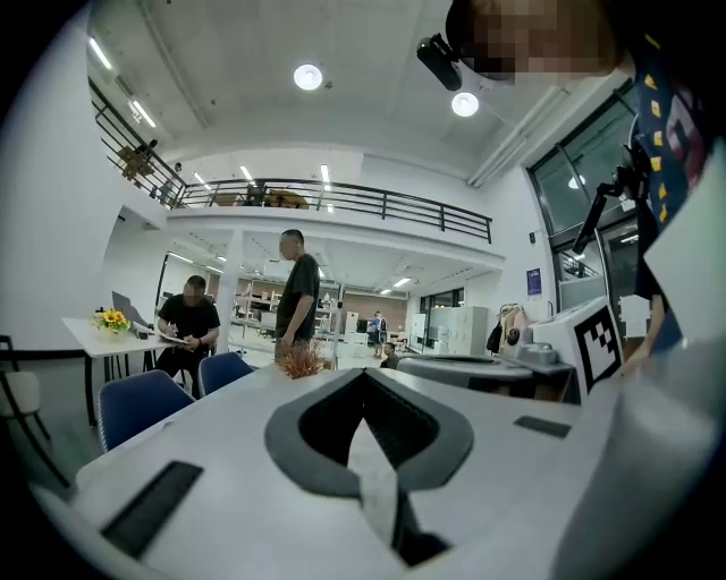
### How far does the spot at (373, 246) lie from the point of view of this shot?
3.01 m

### Estimate the distance between the camera and the spot at (406, 173).
3.62 m

### Please determine how far apart the spot at (406, 173) and the spot at (277, 192) are.
3.00 m

### Is the spot at (461, 275) set back farther from the camera than the spot at (503, 231)? Write 1 for yes and 0 for no.
1

